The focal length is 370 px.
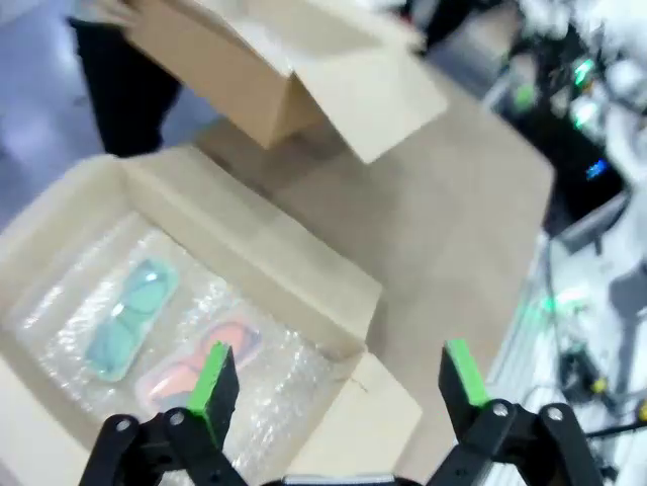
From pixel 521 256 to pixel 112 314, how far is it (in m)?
0.687

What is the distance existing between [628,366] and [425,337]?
0.789 m

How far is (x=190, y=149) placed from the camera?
438mm

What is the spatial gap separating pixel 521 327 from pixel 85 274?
2.757ft

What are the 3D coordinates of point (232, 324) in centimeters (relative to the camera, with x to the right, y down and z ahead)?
(-11.1, 9.2, 43.1)

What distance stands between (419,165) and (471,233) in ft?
0.520

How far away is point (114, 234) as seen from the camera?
43.5 centimetres

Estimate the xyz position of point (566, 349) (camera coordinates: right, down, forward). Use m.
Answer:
(0.611, 0.253, 0.756)

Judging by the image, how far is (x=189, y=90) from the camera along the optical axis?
68.77 inches

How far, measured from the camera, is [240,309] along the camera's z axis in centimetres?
44.1

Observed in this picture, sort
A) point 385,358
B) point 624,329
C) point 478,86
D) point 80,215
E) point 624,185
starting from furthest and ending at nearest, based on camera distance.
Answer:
point 478,86
point 624,185
point 624,329
point 385,358
point 80,215

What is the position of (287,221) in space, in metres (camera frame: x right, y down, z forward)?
(-0.041, -0.031, 0.415)

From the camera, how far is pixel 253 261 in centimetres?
39.9

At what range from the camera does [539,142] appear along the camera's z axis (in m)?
1.872

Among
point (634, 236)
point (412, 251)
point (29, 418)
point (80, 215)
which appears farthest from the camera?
point (634, 236)

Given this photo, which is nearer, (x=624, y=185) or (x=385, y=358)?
(x=385, y=358)

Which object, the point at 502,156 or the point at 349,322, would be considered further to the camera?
the point at 502,156

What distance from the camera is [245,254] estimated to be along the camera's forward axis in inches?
15.75

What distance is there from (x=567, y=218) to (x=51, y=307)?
2.513 meters

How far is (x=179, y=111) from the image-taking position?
166.9cm

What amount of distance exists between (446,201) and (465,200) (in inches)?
1.96

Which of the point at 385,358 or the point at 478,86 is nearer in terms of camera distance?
the point at 385,358

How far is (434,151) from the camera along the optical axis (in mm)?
692
